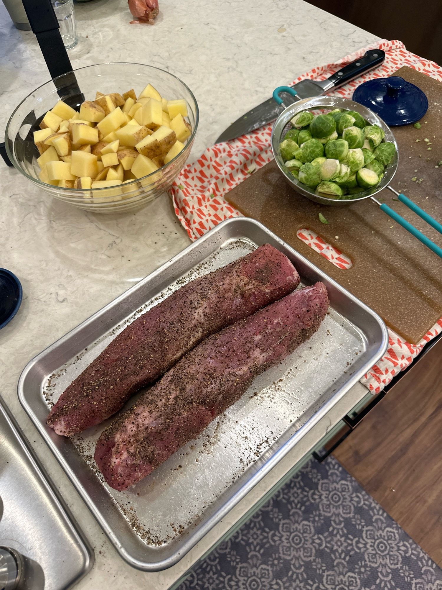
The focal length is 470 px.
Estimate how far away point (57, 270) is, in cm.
55.9
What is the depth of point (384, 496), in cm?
72.7
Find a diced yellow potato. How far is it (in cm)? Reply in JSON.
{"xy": [131, 134], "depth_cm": 52.6}
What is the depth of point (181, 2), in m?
0.85
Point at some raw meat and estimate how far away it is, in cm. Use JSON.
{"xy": [171, 335], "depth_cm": 46.8}
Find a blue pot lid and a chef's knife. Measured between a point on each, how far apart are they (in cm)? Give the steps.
Blue pot lid: pixel (392, 99), depth ≈ 66.2 cm
Chef's knife: pixel (303, 92), depth ≈ 66.6 cm
Gap across the image ≈ 12.5 cm
Depth gap = 66.6 − 66.2 = 0.4 cm
Distance = √(gap across the image² + depth gap²) = √(12.5² + 0.4²) = 12.5 cm
